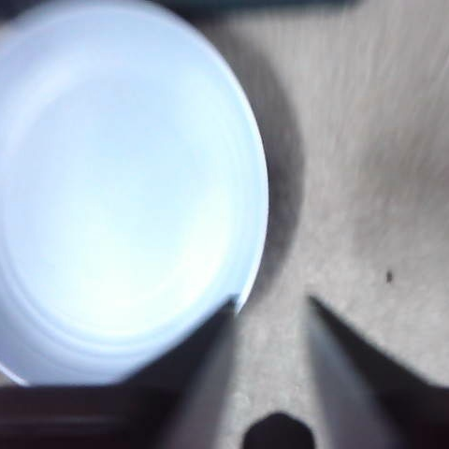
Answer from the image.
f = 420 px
Query: How far forward, along the gripper's axis, is the plate seen at <107, 187> from the tips of the jaws? (in millimetres)
Don't guess: give 'null' if it isn't shown.
Result: 118
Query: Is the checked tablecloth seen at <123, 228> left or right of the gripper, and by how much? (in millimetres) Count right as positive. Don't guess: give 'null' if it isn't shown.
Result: null
